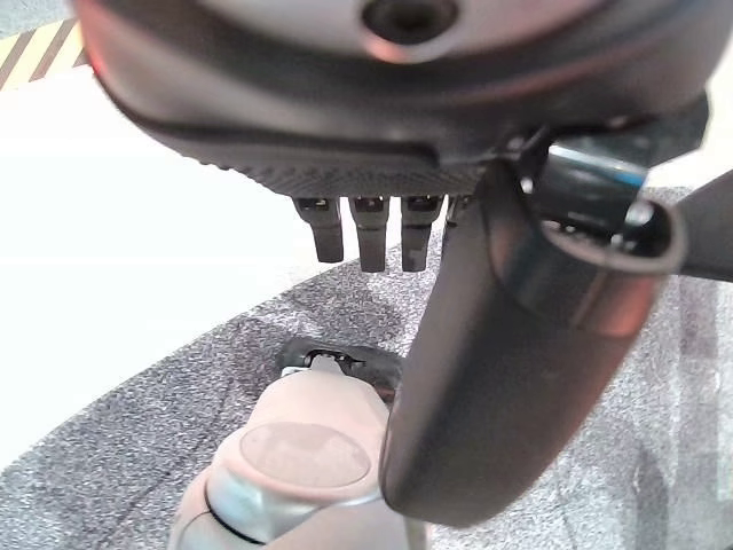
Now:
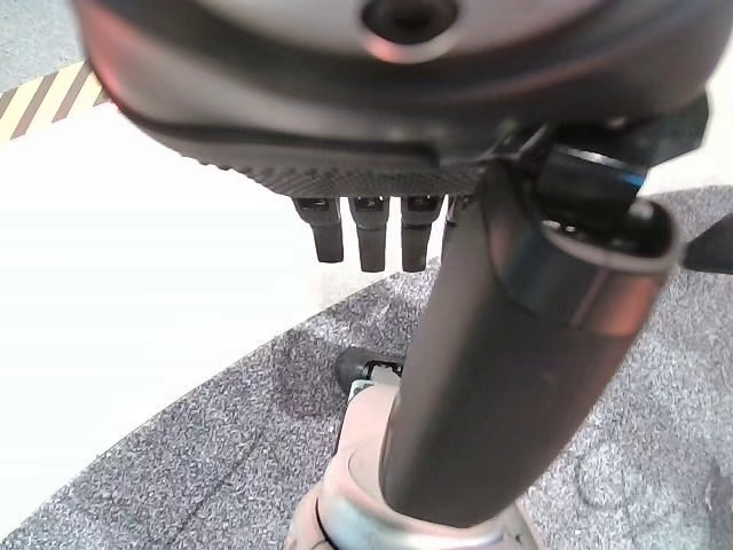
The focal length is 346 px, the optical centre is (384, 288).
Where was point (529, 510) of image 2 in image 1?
hidden
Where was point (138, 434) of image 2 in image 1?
[71, 423]
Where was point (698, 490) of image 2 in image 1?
[626, 474]
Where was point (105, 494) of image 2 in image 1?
[38, 483]
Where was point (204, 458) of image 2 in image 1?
[141, 448]
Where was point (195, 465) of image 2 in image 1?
[132, 455]
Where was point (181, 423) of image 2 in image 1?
[117, 412]
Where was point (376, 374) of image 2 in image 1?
[316, 362]
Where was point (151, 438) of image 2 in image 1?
[86, 427]
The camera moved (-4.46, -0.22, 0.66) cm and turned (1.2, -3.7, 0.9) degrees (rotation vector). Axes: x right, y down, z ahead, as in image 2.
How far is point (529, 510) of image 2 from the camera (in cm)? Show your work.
Same point in image 1: hidden, so can't triangulate
Depth by eye ≈ 47.6 cm
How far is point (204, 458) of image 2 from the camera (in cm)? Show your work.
Same point in image 1: (141, 448)
Lens distortion: small
With the camera's turn undone = (141, 448) rotated by (-1.2, 3.7, -0.9) degrees = (173, 454)
Shift in x = 173 - 204 = -31 px
Pixels from centre = 173 - 384 = -211 px
Depth = (focal length × move right - pixels from centre × move ahead) / shift = (346 × (-4.46) - (-211) × 0.66) / (-31) = (-1543.16 - (-139.26)) / (-31) = -1403.9 / (-31) = 45.3 cm
